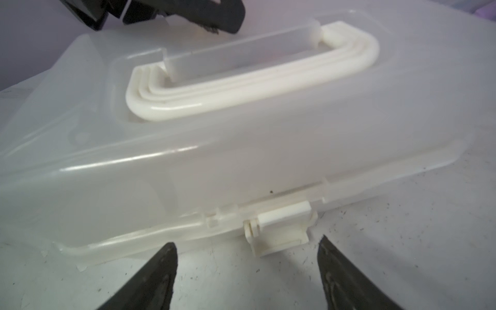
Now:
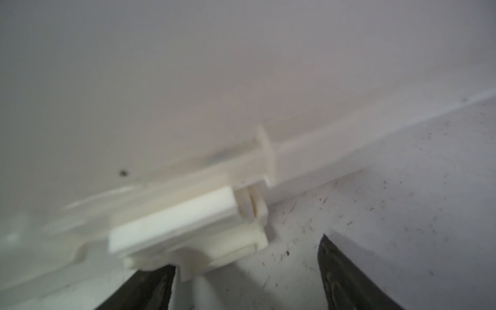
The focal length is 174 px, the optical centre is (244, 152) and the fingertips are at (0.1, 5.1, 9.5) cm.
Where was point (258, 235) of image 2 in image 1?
[301, 234]
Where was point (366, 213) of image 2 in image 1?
[373, 223]
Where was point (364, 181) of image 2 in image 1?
[374, 202]
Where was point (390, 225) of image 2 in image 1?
[389, 233]
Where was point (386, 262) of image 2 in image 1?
[385, 257]
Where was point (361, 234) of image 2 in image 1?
[369, 237]
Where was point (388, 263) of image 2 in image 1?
[387, 257]
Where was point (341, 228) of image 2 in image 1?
[355, 232]
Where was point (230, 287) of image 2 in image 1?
[281, 261]
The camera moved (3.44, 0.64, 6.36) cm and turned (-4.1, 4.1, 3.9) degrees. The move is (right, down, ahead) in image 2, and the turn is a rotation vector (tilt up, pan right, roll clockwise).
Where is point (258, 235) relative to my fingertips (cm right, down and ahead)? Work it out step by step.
Match in image 1: (301, 234)
Lens distortion: small
Without the rotation = (301, 234) rotated by (4.1, -4.1, -3.9) degrees = (291, 214)
Shift in x = 291 - 258 = 33 px
Pixels from centre = 291 - 244 = 47 px
Depth = (focal length * move right - pixels from centre * move ahead) / shift = (174 * 3.44 - 47 * 6.36) / 33 = (598.56 - 298.92) / 33 = 299.64 / 33 = 9.1 cm
Right of the camera: about 0.7 cm
Down from the camera: about 4.1 cm
From the fingertips = (right, down, depth) - fingertips = (0.7, 4.1, 9.1) - (0.1, 5.1, 9.5) = (0.6, -1.0, -0.4) cm
Between the fingers? maybe
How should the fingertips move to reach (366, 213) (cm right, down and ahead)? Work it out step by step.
Match in image 1: (373, 223)
Lens distortion: small, but non-square pixels can throw off triangulation
Estimated depth: about 10.7 cm
Right of the camera: about 7.5 cm
Down from the camera: about 3.5 cm
From the fingertips = (right, down, depth) - fingertips = (7.5, 3.5, 10.7) - (0.1, 5.1, 9.5) = (7.4, -1.6, 1.2) cm
Between the fingers? no
